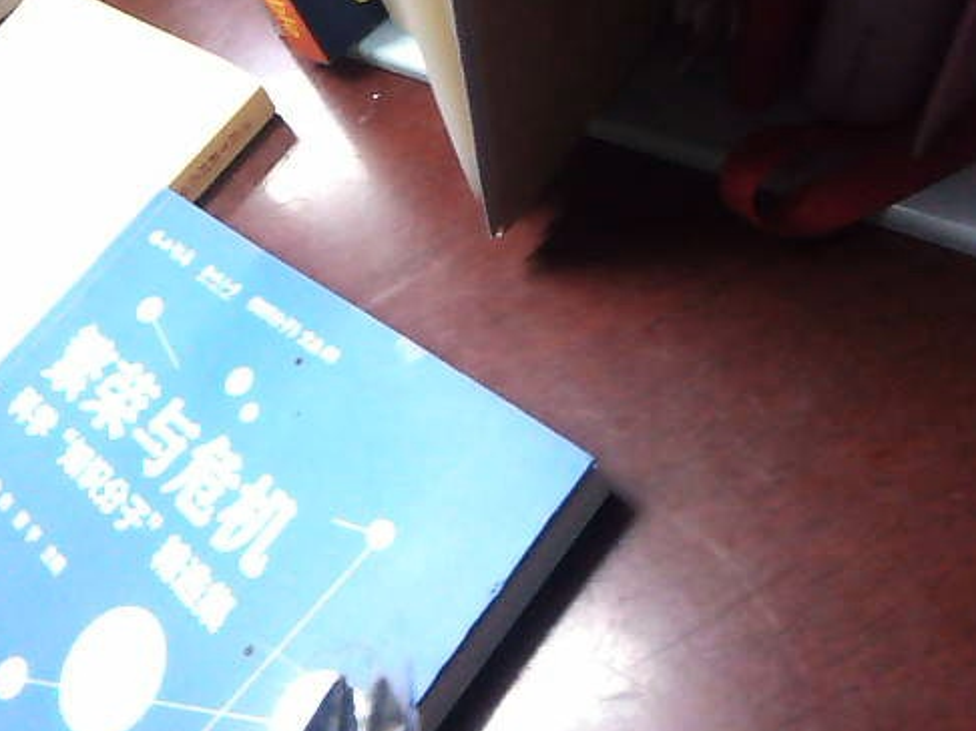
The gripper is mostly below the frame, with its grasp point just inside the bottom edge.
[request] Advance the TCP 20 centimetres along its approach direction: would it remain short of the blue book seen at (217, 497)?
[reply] no
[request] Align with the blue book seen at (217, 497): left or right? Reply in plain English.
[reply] Relative to the gripper, the blue book seen at (217, 497) is on the left.
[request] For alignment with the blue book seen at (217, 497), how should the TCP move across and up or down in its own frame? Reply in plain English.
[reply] To center the blue book seen at (217, 497) on the tool axis, the gripper moves 4.5 centimetres left and 6.3 centimetres down.
